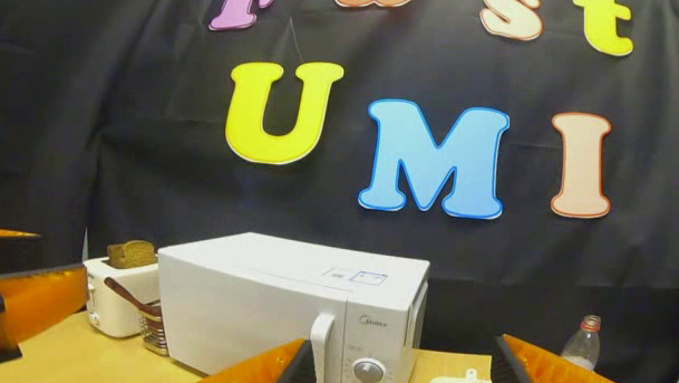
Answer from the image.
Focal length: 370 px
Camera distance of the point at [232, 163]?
Relative to the camera, the point at [232, 163] sits at a depth of 97.2 centimetres.
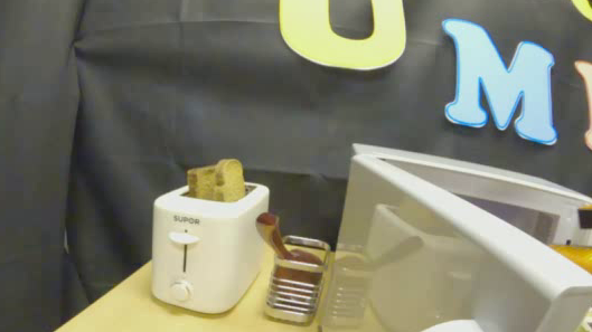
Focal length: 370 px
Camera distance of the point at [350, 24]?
Relative to the camera, the point at [350, 24] sits at a depth of 85.0 centimetres.
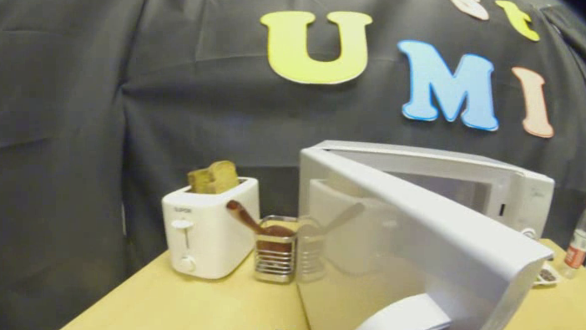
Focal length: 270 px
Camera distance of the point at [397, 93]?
Relative to the camera, the point at [397, 93] sits at a depth of 79.5 centimetres.
